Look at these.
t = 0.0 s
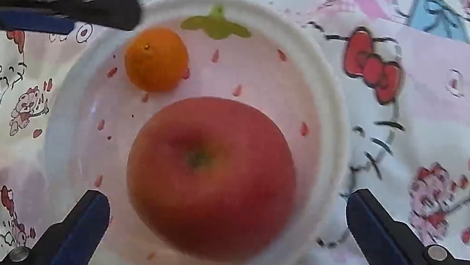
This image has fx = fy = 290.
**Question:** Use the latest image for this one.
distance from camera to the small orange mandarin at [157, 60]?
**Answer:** I'd say 176 millimetres.

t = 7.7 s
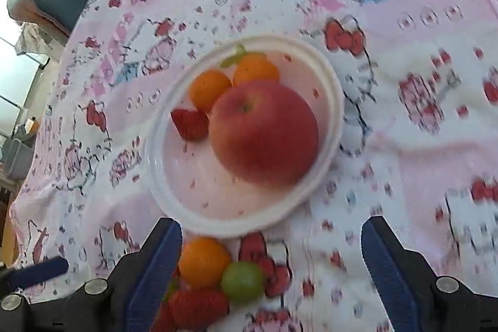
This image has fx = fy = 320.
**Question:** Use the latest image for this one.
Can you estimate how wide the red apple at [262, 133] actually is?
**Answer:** Close to 82 millimetres.

